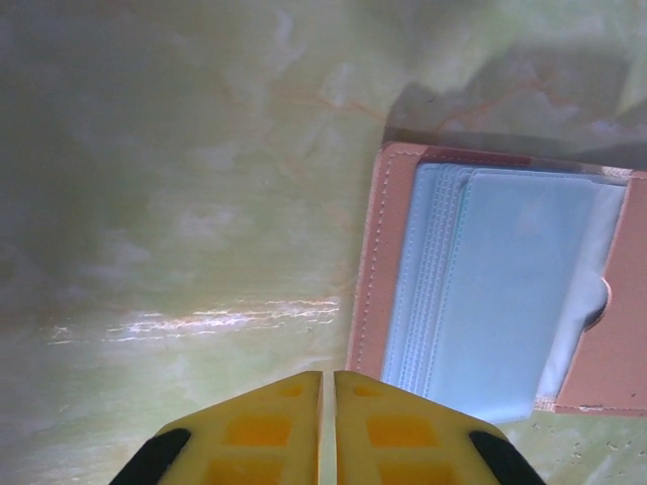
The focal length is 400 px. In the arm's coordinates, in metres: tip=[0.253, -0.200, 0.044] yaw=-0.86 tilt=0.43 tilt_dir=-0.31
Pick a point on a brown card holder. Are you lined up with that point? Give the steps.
Brown card holder: pixel (605, 383)
Where the gripper would land: (291, 309)
Error right in the image: about 0.134 m
Error up in the image: about -0.051 m
Image right, in the arm's axes = (cos(yaw), sin(yaw)) = (cos(-0.86), sin(-0.86)) = (0.652, -0.758)
Image up, in the arm's axes = (-sin(yaw), cos(yaw)) = (0.758, 0.652)
Move = error right * image right + error up * image up = 0.134 * (0.652, -0.758) + (-0.051) * (0.758, 0.652) = (0.049, -0.135) m
Target = tip + move = (0.253, -0.200) + (0.049, -0.135) = (0.302, -0.335) m
Length of the move = sqrt(0.049^2 + (-0.135)^2) = 0.144 m
Lined up (within 0.02 m)? 0.144 >= 0.02, so no
